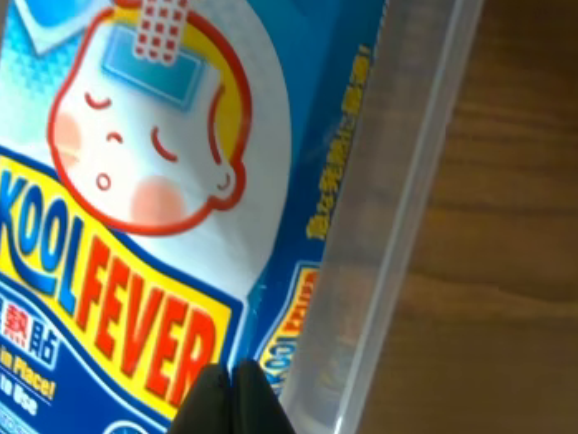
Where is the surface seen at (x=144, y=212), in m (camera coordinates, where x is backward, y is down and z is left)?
(-0.123, -0.001, 0.034)

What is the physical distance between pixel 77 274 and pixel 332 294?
113mm

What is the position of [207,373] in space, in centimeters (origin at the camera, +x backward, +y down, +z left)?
(-8.5, 2.5, 1.3)

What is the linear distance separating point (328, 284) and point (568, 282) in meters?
0.11

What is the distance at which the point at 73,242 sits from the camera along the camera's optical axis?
0.430 feet

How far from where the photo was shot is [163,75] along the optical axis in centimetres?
11.6

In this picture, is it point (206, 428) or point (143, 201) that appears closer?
point (206, 428)

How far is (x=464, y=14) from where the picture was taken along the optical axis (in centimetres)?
20.3

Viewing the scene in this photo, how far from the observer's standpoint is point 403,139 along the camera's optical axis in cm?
21.0

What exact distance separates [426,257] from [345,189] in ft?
0.15

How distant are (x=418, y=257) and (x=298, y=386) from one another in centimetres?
7.2

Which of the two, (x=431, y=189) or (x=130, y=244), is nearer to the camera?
(x=130, y=244)

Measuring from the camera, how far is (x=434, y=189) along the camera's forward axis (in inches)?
8.58

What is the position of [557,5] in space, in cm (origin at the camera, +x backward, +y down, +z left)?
(-21.0, -7.9, -9.9)

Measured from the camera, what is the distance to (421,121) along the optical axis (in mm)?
209

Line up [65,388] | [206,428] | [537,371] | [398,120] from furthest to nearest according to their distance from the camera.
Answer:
1. [537,371]
2. [398,120]
3. [65,388]
4. [206,428]

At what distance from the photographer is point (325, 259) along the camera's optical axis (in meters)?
0.21

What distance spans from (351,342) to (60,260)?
0.13 m

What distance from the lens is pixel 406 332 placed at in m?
0.23

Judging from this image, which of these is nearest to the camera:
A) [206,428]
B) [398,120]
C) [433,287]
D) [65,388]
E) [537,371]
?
[206,428]

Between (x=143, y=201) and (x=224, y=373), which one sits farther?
(x=143, y=201)

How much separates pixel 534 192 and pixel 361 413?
0.12m

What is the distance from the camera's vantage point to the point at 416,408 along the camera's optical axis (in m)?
0.24
